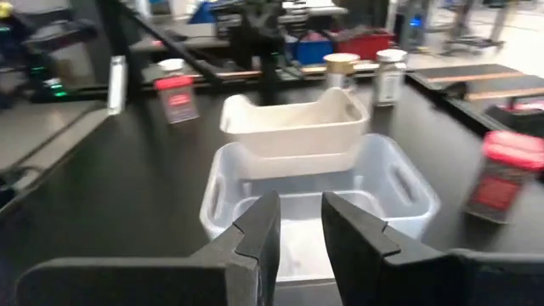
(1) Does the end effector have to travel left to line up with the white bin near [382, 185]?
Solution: nope
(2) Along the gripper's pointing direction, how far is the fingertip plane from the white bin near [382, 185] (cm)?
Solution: approx. 19.1cm
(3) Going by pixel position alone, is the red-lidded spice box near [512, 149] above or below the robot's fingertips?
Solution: above
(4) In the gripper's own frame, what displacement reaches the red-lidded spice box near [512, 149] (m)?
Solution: right: 0.231m, down: 0.036m and forward: 0.165m
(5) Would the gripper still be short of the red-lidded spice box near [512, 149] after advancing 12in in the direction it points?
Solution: nope
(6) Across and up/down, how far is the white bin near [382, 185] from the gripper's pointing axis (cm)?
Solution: right: 11.4cm and down: 9.1cm
